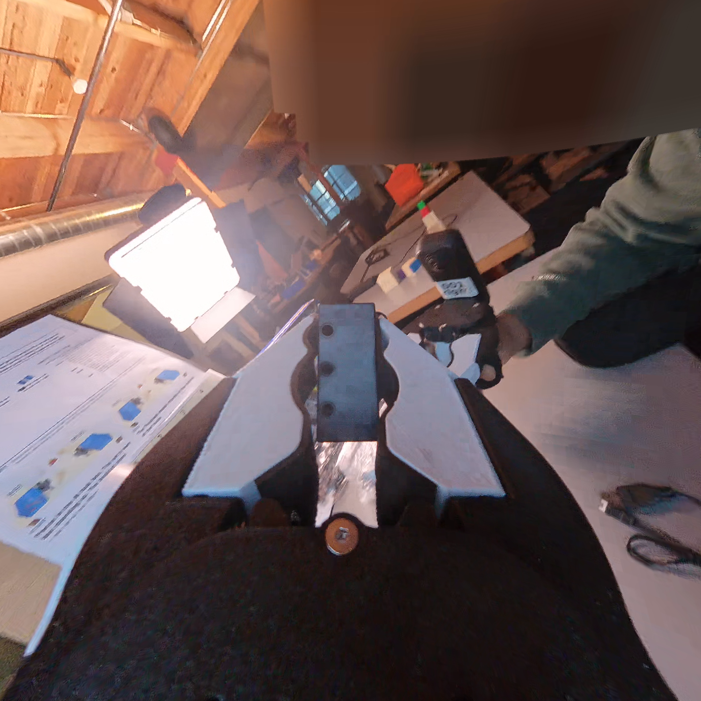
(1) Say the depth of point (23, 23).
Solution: 215.7 cm
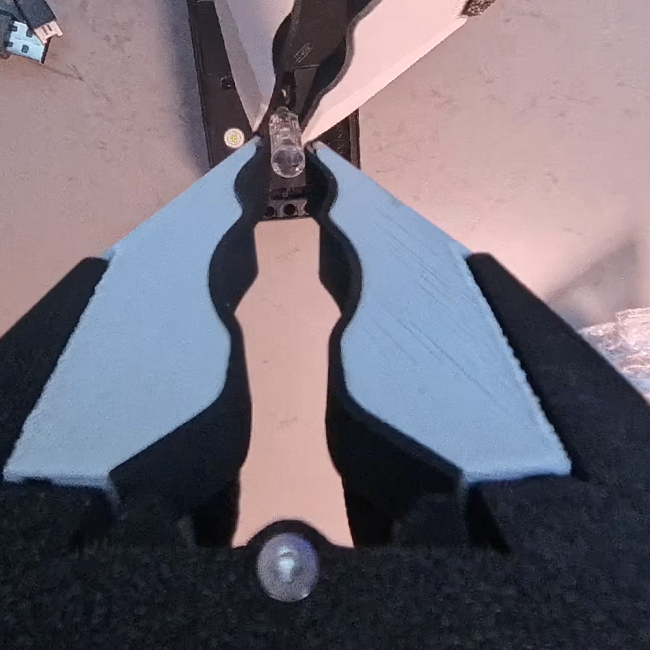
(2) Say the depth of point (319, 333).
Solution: 27.2 cm
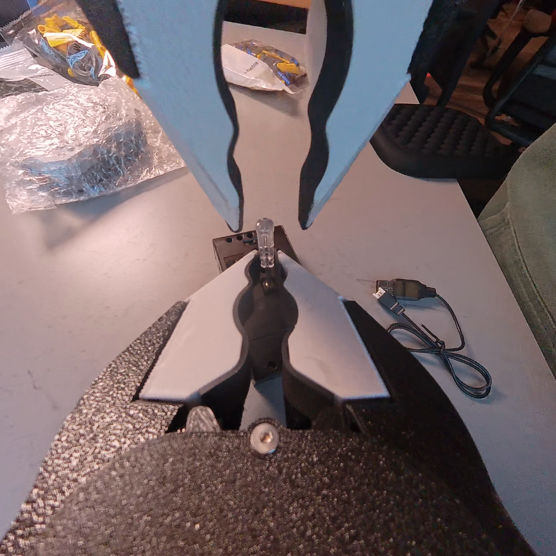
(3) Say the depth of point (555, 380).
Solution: 19.1 cm
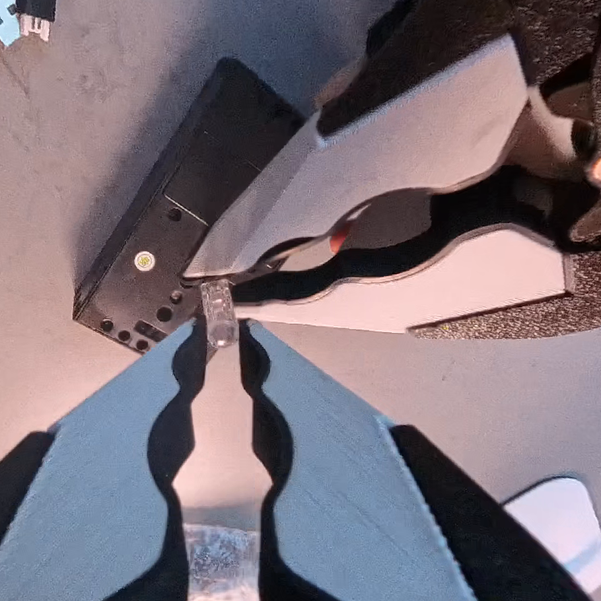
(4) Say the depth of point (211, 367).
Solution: 24.5 cm
